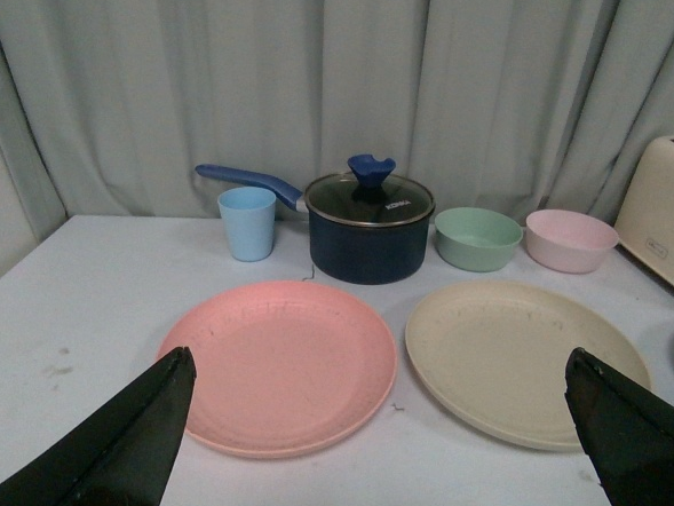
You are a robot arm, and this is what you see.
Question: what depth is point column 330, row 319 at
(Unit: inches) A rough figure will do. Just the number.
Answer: 20

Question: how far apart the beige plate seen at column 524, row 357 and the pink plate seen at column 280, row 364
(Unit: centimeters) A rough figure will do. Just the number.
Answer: 25

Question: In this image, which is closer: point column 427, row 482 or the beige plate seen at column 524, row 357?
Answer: point column 427, row 482

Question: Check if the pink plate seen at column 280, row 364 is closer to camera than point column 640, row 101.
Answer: yep

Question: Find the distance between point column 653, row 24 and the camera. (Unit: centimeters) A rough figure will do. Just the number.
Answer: 55

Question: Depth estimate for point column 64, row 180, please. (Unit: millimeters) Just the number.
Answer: 679

